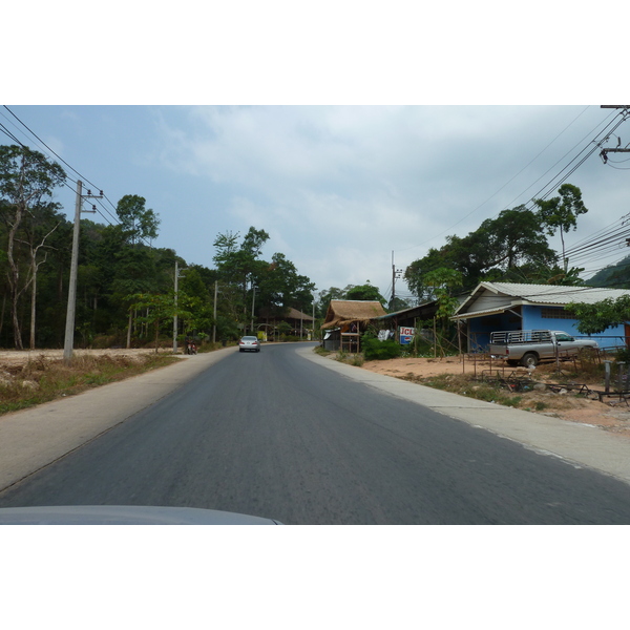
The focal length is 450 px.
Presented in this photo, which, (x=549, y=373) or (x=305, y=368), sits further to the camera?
(x=305, y=368)

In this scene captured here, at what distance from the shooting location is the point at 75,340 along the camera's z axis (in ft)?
141

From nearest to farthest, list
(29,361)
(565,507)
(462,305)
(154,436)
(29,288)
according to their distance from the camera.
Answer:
(565,507) → (154,436) → (29,361) → (462,305) → (29,288)

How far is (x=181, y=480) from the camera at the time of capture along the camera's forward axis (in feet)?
14.5

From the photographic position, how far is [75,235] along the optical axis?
58.7 feet

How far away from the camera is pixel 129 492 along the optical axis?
4.06 meters

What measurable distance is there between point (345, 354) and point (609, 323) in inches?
795

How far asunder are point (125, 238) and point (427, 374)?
166 feet

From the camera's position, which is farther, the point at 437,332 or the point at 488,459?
the point at 437,332

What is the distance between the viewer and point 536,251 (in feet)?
140

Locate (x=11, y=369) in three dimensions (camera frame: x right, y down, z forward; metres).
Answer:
(-9.26, 1.65, 13.81)

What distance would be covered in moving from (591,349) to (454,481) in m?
14.8

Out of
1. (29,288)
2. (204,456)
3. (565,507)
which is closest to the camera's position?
(565,507)

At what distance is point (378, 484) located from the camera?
14.3ft

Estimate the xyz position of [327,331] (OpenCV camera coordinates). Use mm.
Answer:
(1222, 1647, 45875)

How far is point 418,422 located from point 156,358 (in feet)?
61.6

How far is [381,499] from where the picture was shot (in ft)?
12.9

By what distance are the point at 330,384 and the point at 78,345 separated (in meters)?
35.6

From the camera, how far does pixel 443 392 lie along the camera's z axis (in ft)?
43.1

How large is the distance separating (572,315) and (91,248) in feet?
150

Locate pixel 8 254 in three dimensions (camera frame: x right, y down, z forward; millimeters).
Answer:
(-22741, -4486, 33688)

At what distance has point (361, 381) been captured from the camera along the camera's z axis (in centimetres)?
1552

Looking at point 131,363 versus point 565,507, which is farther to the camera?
point 131,363
